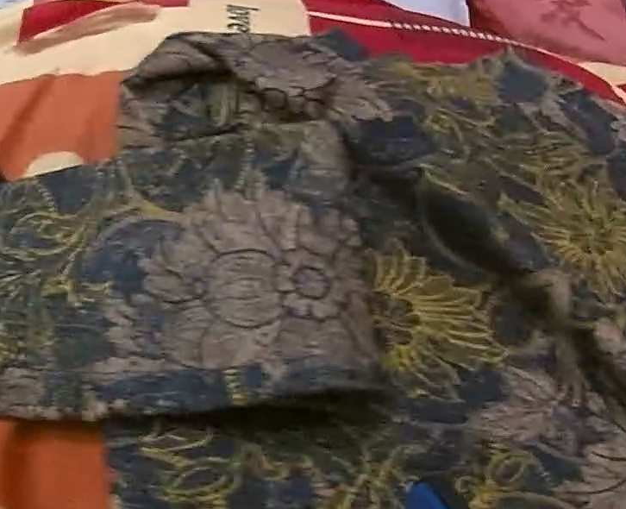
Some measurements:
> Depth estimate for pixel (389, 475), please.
The depth is 18.6 cm.
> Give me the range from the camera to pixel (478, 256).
25.0 cm.
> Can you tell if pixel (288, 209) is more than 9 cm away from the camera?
yes
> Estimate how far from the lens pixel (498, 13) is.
Maybe 80.3 cm.
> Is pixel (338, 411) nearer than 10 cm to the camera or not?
no
